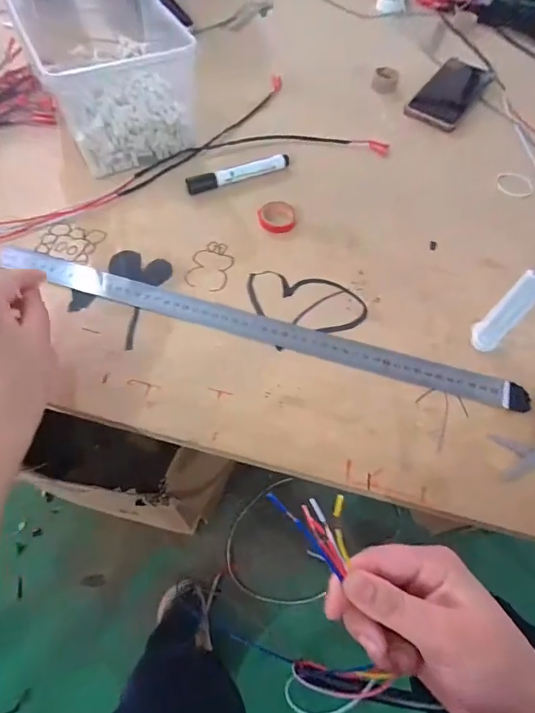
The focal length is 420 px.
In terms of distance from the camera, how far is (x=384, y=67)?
612mm

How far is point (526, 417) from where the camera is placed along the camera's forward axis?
14.82 inches

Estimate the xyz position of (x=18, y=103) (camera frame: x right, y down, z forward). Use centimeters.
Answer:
(-31.5, -32.0, 53.4)

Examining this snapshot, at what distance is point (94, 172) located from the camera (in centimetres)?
48.1

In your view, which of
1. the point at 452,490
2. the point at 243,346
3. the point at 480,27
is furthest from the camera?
the point at 480,27

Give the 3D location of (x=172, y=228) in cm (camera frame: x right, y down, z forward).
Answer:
(-10.3, -13.9, 45.9)

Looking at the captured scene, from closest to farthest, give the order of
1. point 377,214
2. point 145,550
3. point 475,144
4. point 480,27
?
point 377,214
point 475,144
point 480,27
point 145,550

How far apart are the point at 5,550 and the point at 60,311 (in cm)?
80.3

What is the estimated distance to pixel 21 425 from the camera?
11.56 inches

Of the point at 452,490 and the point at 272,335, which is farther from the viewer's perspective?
the point at 272,335

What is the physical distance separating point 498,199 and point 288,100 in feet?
1.021

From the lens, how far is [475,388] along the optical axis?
1.256 feet

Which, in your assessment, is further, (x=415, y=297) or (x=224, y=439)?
(x=415, y=297)

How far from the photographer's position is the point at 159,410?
0.357 metres

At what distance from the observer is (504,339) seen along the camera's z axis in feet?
1.315

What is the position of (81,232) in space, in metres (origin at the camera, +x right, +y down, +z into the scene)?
(-0.199, -0.133, 0.452)

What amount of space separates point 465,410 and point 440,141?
396 mm

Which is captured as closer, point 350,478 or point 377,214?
point 350,478

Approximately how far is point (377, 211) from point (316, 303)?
15.7 centimetres

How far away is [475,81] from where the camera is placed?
0.631 meters

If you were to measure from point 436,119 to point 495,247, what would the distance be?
240 mm

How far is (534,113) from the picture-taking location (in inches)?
26.82

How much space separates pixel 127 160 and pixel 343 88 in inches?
13.03
